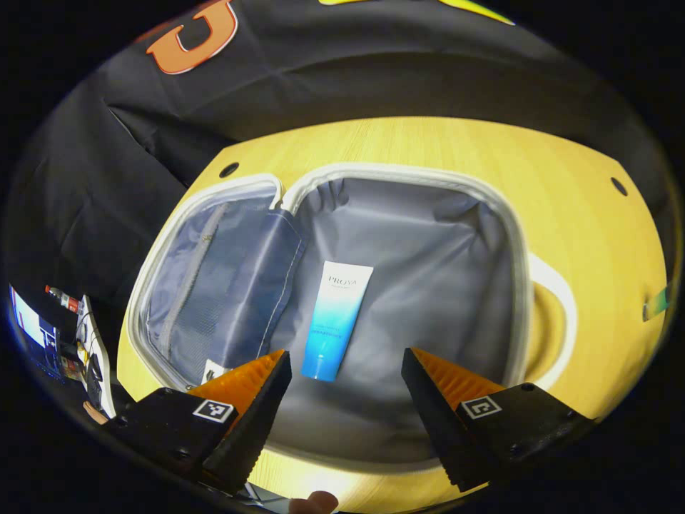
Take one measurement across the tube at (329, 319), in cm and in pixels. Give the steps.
Real size ≈ 3.6 cm
Edges: (313, 316), (353, 325)
Apparent size = √((353 - 313)² + (325 - 316)²) = 41 px
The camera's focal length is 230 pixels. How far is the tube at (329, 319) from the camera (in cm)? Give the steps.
Depth = focal length · real size / apparent size = 230 · 3.6 / 41 = 20.2 cm
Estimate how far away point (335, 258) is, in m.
0.237
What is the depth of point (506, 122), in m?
0.295
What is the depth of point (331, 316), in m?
0.192
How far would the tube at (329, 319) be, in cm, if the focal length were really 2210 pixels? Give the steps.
Depth = focal length · real size / apparent size = 2210 · 3.6 / 41 = 194.0 cm
